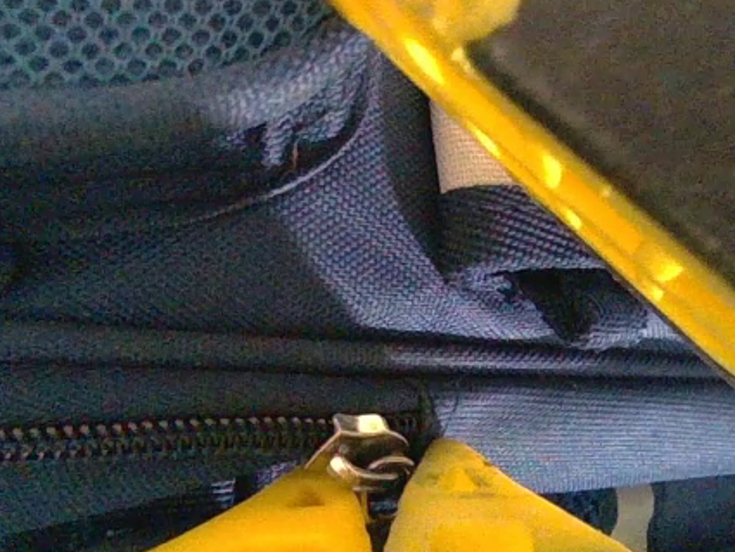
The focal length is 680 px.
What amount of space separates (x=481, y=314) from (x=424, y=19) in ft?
0.20

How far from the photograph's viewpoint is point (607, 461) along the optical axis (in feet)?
0.36

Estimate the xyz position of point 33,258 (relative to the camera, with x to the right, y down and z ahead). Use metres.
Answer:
(-0.040, -0.002, 0.082)

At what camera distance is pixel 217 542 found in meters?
0.07

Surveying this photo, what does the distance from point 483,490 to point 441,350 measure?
21mm

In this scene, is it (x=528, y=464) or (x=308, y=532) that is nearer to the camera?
(x=308, y=532)

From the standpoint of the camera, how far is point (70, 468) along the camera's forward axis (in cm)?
8.4

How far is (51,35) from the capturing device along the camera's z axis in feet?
0.22

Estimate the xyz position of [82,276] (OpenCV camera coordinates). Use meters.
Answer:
(-0.035, 0.000, 0.083)

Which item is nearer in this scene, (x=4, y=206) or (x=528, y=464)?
(x=4, y=206)

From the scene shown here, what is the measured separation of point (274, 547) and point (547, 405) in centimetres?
4.6

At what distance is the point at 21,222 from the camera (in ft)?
0.26

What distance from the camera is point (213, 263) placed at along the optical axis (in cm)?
8.7

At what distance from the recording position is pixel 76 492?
0.278ft

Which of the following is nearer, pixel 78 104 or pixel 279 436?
pixel 78 104

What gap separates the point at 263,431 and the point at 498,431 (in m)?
0.03

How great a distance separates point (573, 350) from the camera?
102 millimetres

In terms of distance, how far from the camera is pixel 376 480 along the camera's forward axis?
84 millimetres

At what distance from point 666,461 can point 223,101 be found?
3.58 inches

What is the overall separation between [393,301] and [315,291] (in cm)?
1.1

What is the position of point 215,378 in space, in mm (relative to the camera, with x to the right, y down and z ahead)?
(-19, 13, 89)
